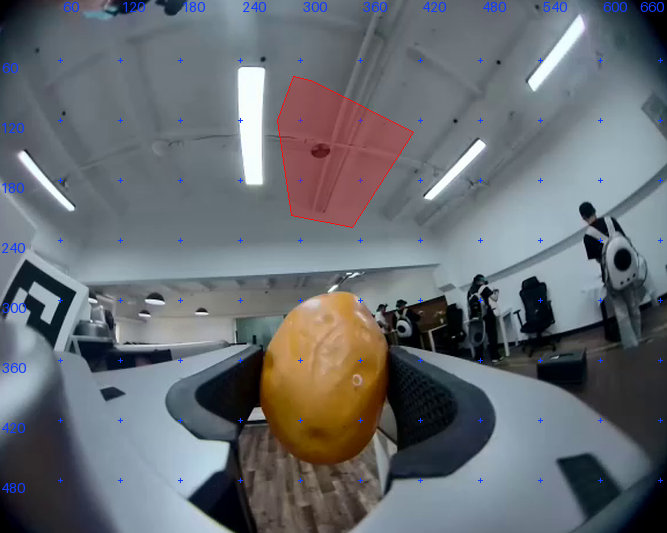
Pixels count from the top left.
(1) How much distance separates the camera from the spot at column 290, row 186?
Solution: 2.86m.
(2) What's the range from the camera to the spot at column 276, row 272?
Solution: 2.79m.
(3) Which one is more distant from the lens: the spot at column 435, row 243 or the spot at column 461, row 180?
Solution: The spot at column 435, row 243.
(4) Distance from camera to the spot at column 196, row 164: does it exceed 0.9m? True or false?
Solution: True.
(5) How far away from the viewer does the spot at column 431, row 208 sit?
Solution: 3.66m.
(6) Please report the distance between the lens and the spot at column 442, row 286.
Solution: 3.86m.
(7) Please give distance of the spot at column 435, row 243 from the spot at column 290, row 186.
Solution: 3.63m.
